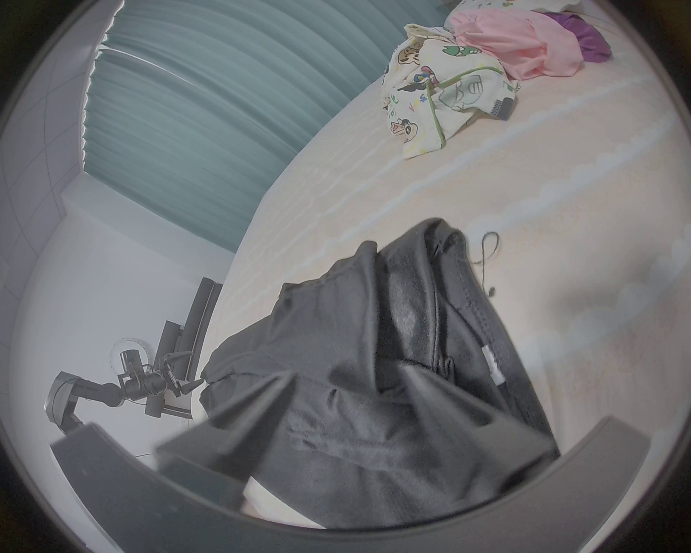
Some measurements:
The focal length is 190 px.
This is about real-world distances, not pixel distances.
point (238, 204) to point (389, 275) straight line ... 2161 millimetres.
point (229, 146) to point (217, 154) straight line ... 149 millimetres.
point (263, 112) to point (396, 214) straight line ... 1627 millimetres.
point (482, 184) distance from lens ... 110 millimetres.
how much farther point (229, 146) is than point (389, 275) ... 1124 millimetres.
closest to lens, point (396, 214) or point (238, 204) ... Point (396, 214).
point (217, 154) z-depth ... 1286 millimetres.
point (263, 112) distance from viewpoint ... 1060 millimetres.
